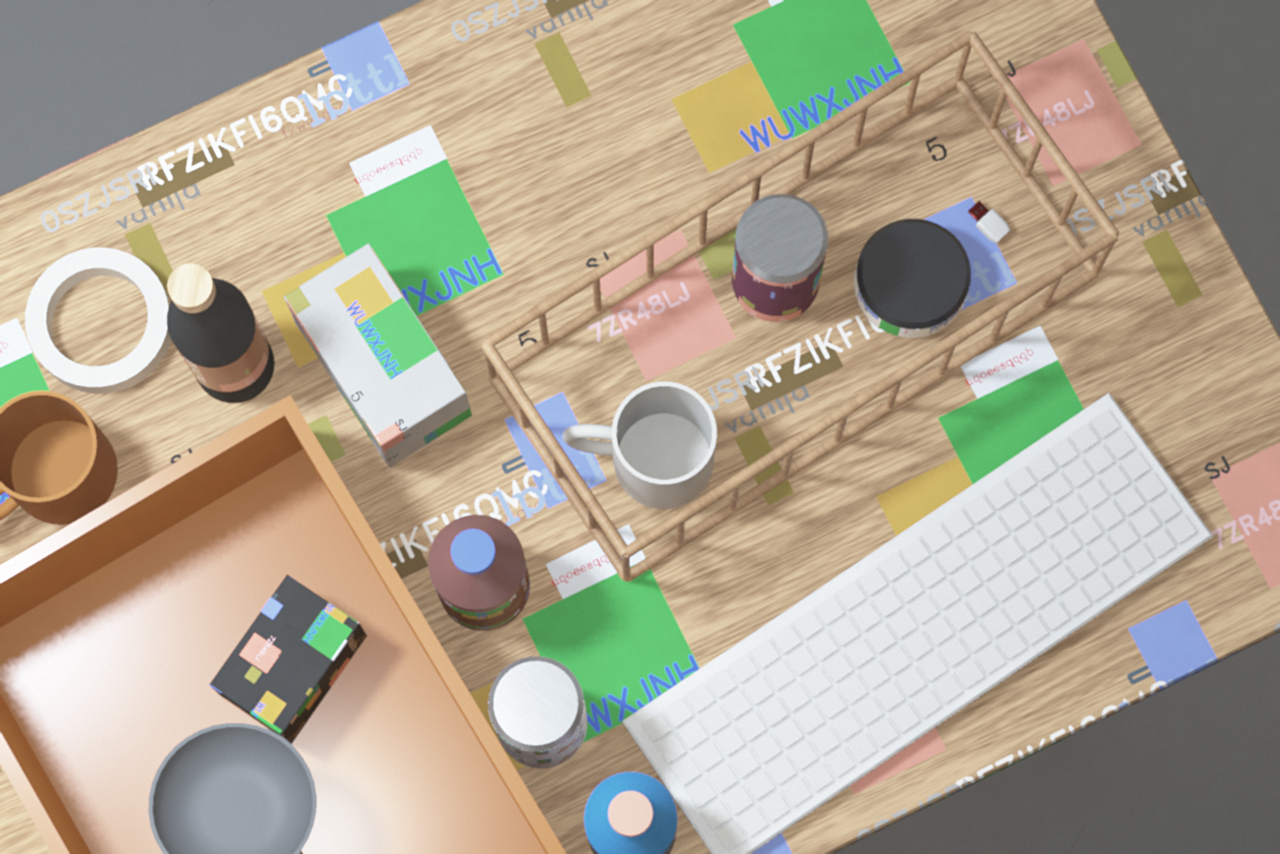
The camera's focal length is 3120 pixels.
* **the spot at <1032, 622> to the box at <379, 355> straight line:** 51 cm
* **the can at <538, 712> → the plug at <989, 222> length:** 52 cm
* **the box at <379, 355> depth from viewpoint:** 224 cm
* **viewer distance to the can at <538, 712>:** 215 cm
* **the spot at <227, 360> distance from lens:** 220 cm
